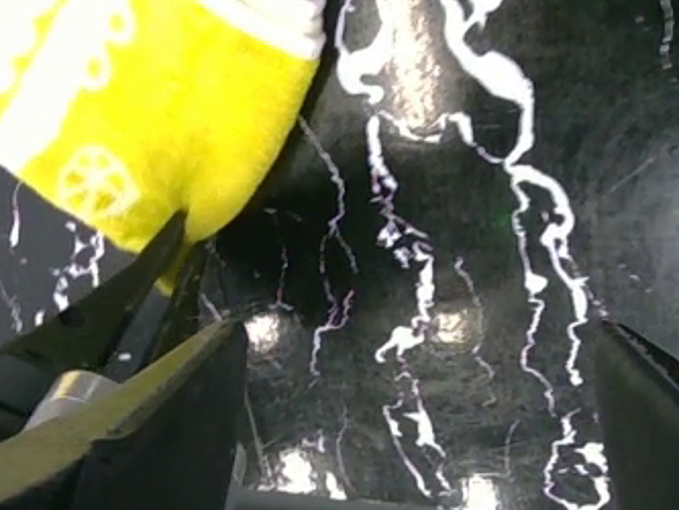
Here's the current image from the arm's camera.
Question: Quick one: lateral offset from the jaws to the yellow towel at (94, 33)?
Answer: 11.2 cm to the left, more or less.

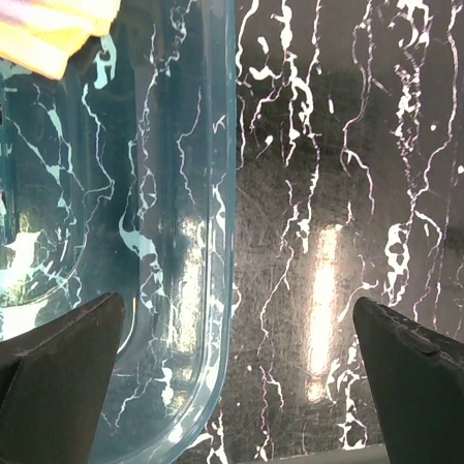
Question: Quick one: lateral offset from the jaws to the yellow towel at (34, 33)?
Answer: 11.6 cm to the left, more or less.

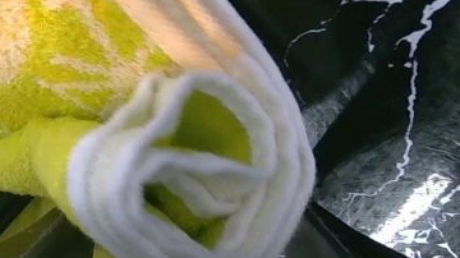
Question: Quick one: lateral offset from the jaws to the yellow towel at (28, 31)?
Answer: 3.9 cm to the left, more or less.

